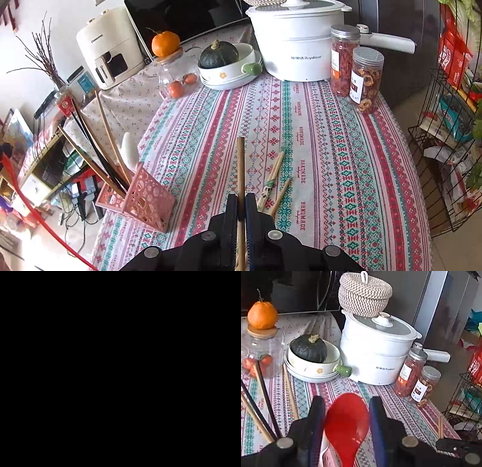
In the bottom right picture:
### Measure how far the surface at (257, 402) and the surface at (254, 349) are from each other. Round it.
Roughly 14 centimeters.

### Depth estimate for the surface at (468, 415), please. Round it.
About 68 centimeters.

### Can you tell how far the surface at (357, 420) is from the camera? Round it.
Somewhere near 13 centimeters.

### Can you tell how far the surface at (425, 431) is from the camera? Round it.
The camera is 53 centimeters from the surface at (425, 431).

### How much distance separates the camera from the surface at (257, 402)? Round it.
Looks like 44 centimeters.

